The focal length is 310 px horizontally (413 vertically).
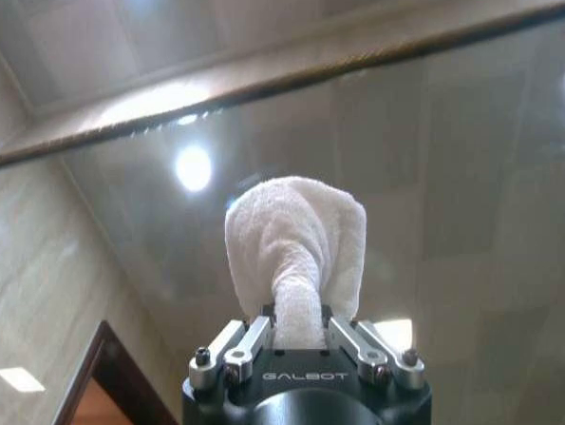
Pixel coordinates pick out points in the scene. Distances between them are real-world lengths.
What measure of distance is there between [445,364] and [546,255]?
62.0 cm

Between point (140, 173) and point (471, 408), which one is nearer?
point (140, 173)

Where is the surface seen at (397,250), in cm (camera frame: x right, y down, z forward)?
(47.2, 11.7, 126.9)

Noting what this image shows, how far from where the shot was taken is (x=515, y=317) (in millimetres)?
1410

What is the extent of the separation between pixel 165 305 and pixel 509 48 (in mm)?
1553

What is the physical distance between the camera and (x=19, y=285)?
96.4cm

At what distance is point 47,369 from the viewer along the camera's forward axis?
40.14 inches

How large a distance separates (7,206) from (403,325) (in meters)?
1.59

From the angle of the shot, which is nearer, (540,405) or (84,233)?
(84,233)

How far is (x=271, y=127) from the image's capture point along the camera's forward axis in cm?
105.5

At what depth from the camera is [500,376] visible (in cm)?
162.2

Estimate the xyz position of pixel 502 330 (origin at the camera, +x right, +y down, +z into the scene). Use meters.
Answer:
(1.038, 0.417, 1.453)

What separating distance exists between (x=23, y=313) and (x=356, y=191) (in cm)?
115.8

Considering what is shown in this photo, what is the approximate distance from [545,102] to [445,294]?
2.189 ft

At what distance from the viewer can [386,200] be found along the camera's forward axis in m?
1.16

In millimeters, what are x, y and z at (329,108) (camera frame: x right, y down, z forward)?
(153, -256, 1016)

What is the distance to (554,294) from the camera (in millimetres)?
1337

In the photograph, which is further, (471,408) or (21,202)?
(471,408)

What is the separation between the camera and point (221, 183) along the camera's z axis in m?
1.17

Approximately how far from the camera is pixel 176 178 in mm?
1168

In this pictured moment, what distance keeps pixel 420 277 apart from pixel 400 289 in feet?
0.31
